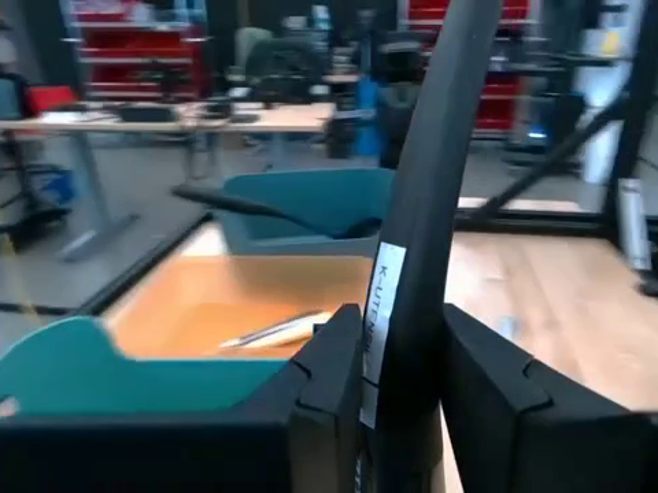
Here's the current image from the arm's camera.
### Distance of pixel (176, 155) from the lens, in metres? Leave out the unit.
4.869

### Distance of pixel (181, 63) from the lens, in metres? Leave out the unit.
4.280

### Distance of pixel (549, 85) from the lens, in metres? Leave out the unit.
3.480

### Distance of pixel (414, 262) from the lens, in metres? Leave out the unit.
0.090

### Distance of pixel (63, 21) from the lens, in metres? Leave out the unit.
4.256

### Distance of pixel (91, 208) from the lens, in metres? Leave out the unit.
3.091

